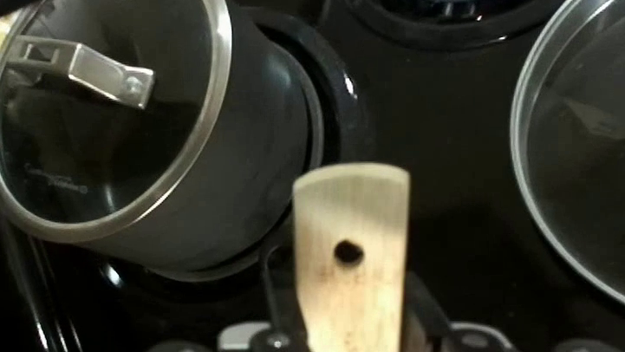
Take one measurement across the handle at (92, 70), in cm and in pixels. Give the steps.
True size ≈ 7.7 cm
Edges: (12, 44), (150, 89)
Apparent size = sqrt((150 - 12)^2 + (89 - 44)^2) = 145 px
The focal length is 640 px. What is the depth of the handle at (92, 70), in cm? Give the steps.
Depth = focal length * true size / apparent size = 640 * 7.7 / 145 = 34.0 cm
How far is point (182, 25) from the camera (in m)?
0.36
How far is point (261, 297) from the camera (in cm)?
41.4
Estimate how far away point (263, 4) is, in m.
0.46
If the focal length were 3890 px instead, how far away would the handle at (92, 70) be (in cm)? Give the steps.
Depth = focal length * true size / apparent size = 3890 * 7.7 / 145 = 206.6 cm
